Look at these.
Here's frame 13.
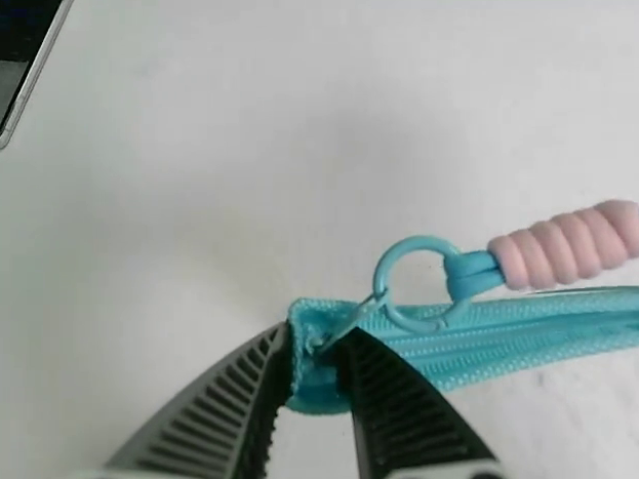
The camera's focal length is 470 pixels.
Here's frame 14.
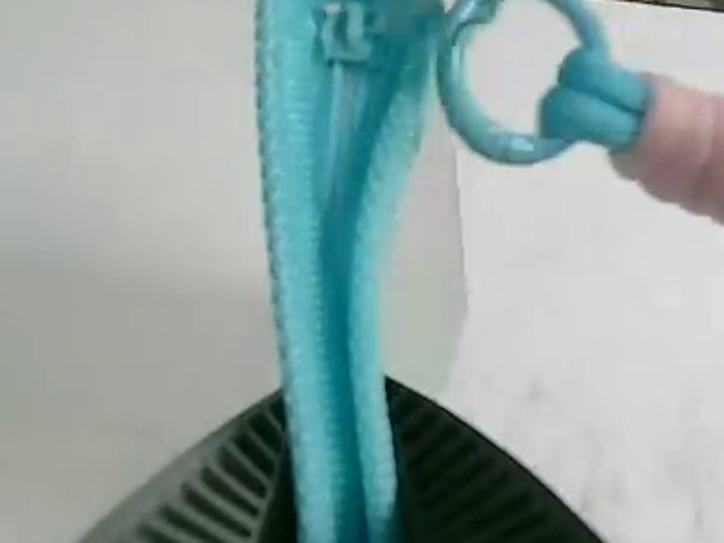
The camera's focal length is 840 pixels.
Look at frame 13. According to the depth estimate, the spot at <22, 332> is 29.6 cm from the camera.
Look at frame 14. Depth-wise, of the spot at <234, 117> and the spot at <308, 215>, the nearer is the spot at <308, 215>.
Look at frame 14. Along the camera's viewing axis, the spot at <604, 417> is 35.6 cm out.
